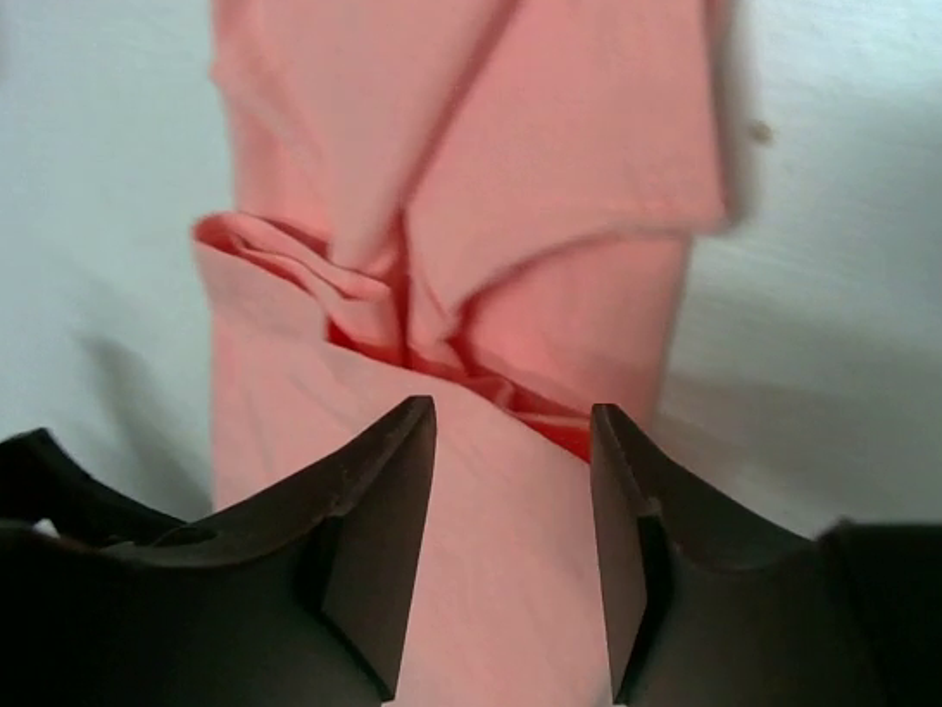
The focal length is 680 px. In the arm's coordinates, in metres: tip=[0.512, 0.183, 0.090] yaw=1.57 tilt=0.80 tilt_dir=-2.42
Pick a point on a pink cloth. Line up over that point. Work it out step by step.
Pink cloth: pixel (471, 123)
Where the gripper would land: (653, 337)
Gap right in the image ≈ -0.062 m
Gap up in the image ≈ 0.062 m
Image right, in the arm's axes = (cos(yaw), sin(yaw)) = (cos(1.57), sin(1.57)) = (0.001, 1.000)
Image up, in the arm's axes = (-sin(yaw), cos(yaw)) = (-1.000, 0.001)
Move = gap right × image right + gap up × image up = -0.062 × (0.001, 1.000) + 0.062 × (-1.000, 0.001) = (-0.062, -0.062) m
Target = tip + move = (0.512, 0.183) + (-0.062, -0.062) = (0.450, 0.121) m
Length of the move = √((-0.062)² + (-0.062)²) = 0.088 m
Lined up already (within 0.02 m)? 0.088 ≥ 0.02, so no
